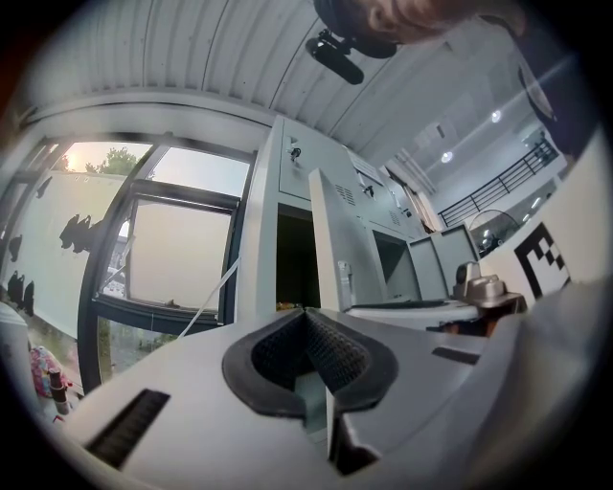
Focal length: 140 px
Comparing the spot at pixel (261,201) and the spot at pixel (343,320), the more distant object is the spot at pixel (261,201).
In camera coordinates, the spot at pixel (407,180) has a depth of 446.8 cm.
The z-distance from the camera to the spot at pixel (238,207) is 100.3 cm.
